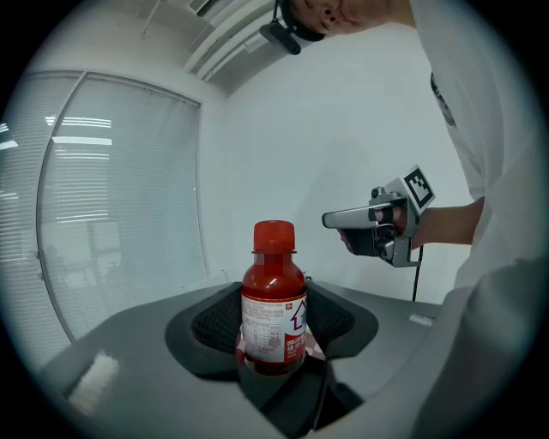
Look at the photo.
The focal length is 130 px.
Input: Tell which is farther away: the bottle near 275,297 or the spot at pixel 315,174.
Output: the spot at pixel 315,174
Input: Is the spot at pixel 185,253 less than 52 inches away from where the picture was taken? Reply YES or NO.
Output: YES
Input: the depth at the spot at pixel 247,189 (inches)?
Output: I'd say 37.8 inches.
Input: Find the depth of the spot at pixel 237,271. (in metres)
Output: Its depth is about 1.089 metres.
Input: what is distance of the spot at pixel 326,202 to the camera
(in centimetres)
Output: It's roughly 66.1 centimetres from the lens.
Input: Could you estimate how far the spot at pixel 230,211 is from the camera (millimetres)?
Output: 1083 millimetres or so.
